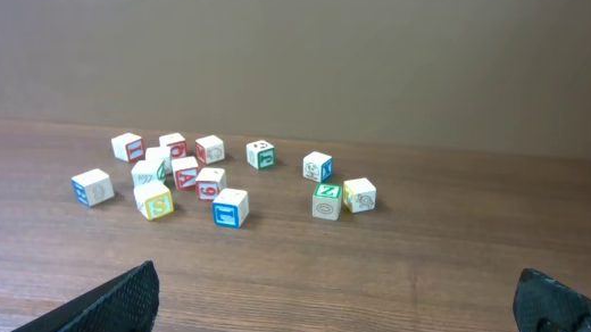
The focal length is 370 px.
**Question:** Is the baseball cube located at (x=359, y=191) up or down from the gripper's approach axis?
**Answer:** In the gripper's own frame, the vertical direction toward the baseball cube located at (x=359, y=191) is down.

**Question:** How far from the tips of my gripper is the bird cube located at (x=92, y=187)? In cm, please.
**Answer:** Measured from the fingertips, the bird cube located at (x=92, y=187) is 44.0 cm away.

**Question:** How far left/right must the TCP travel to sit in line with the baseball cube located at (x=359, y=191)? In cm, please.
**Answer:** In the left-right direction, the baseball cube located at (x=359, y=191) is displaced from the claw by 2.5 cm to the right.

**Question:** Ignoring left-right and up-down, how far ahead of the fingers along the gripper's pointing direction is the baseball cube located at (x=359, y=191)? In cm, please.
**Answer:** The axial distance from the jaws to the baseball cube located at (x=359, y=191) is 31.2 cm.

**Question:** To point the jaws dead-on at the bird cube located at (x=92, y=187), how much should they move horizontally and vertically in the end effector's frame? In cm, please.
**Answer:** The alignment correction needed for the bird cube located at (x=92, y=187) in gripper coordinates is 28.9 cm to the left and 14.5 cm down.

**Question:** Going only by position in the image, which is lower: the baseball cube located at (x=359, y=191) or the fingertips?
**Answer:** The fingertips are lower in the image.

